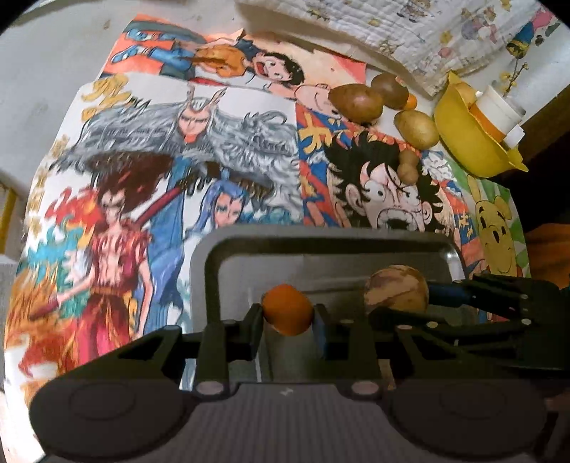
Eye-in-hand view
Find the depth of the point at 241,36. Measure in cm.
Roughly 29.3 cm
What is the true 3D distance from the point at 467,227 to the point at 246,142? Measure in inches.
Roughly 12.1 in
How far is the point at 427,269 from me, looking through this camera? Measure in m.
Roughly 0.269 m
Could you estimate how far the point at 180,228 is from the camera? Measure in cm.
Roughly 19.0 cm
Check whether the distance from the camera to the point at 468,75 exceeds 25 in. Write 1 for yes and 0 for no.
0
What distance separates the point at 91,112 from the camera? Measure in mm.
Roughly 178 mm
